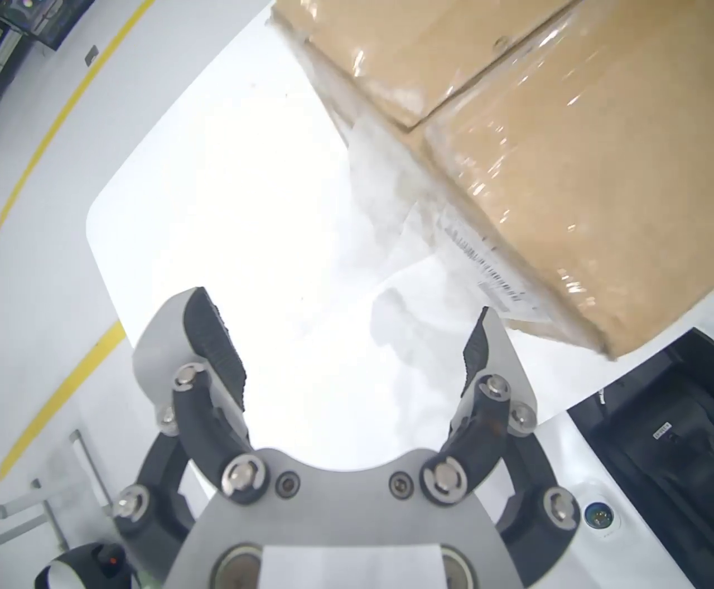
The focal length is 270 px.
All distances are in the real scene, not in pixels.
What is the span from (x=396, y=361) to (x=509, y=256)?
189mm

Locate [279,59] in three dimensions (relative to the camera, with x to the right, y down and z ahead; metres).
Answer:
(-0.089, -0.309, 0.330)

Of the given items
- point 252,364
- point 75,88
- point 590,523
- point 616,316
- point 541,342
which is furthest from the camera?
point 75,88

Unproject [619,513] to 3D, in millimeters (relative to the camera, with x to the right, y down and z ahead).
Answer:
(474, 376, 403)

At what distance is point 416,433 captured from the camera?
0.888ft

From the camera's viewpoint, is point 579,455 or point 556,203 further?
point 579,455

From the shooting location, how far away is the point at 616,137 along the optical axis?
3.47 inches

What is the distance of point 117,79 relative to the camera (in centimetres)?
136.5

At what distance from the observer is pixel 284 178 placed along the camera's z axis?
323mm

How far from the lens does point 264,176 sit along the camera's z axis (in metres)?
0.331

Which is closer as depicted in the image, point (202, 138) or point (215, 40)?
point (202, 138)

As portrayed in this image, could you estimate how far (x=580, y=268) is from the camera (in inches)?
3.77

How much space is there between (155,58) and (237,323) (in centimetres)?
183.2

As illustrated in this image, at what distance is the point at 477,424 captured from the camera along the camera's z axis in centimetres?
7.3

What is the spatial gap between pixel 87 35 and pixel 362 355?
2.816 m

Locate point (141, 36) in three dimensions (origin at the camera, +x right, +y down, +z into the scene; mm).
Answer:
(-1167, -1476, 1335)

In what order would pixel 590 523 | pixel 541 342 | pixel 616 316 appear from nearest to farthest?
pixel 616 316, pixel 541 342, pixel 590 523

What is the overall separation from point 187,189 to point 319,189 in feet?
0.662

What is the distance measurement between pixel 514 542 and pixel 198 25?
6.517 ft

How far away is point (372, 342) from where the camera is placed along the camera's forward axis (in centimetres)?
28.5

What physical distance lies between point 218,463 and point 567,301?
12.7 cm

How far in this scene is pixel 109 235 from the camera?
40.8cm
